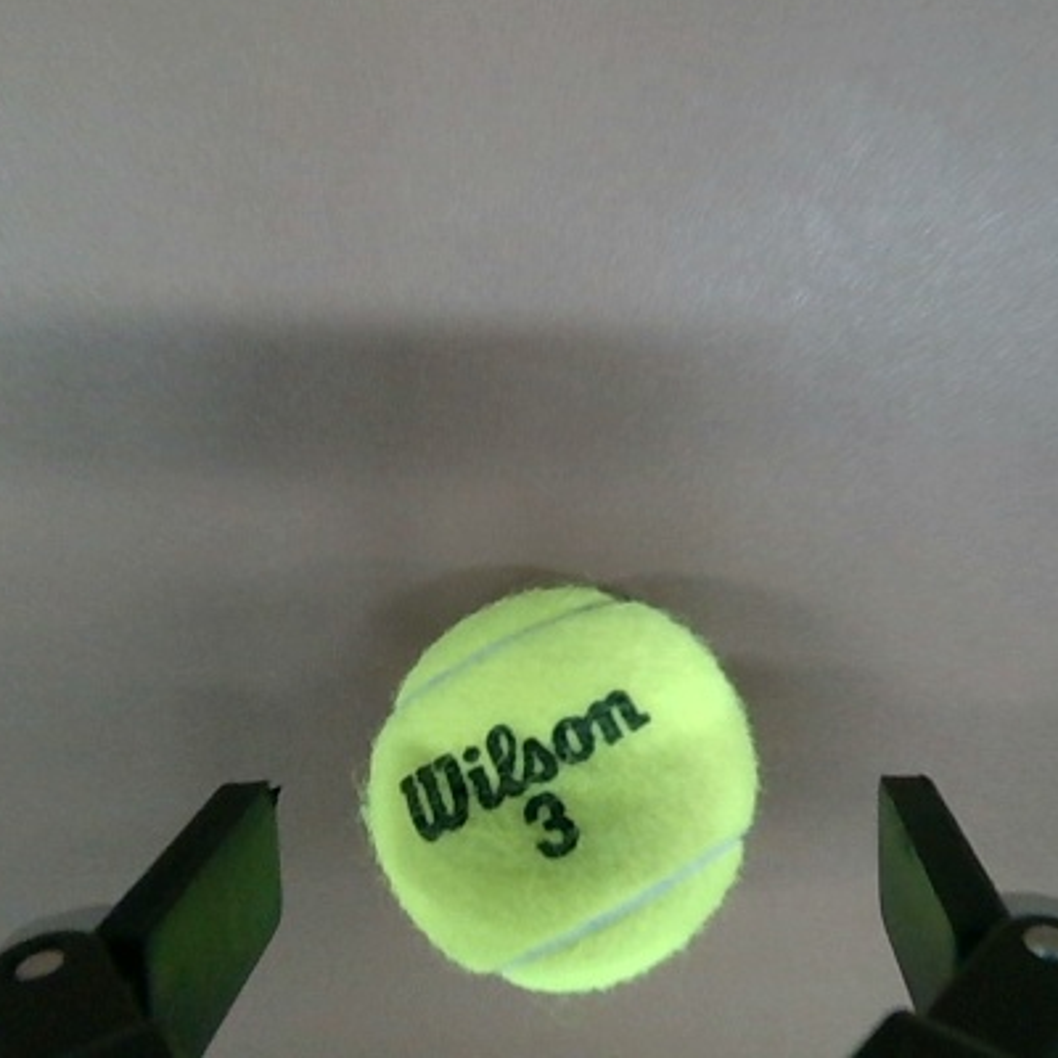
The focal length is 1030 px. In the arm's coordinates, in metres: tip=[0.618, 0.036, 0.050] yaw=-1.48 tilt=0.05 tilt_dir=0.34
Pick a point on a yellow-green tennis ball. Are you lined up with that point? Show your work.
Yellow-green tennis ball: pixel (562, 800)
Where the gripper would land: (578, 800)
Gap right in the image ≈ -0.002 m
Gap up in the image ≈ 0.002 m
Image right, in the arm's axes = (cos(yaw), sin(yaw)) = (cos(-1.48), sin(-1.48)) = (0.091, -0.996)
Image up, in the arm's axes = (-sin(yaw), cos(yaw)) = (0.996, 0.091)
Move = gap right × image right + gap up × image up = -0.002 × (0.091, -0.996) + 0.002 × (0.996, 0.091) = (0.002, 0.002) m
New position = tip + move = (0.618, 0.036) + (0.002, 0.002) = (0.620, 0.038) m
Distance to move = √(0.002² + 0.002²) = 0.003 m
Lined up (within 0.02 m)? 0.003 < 0.02, so yes
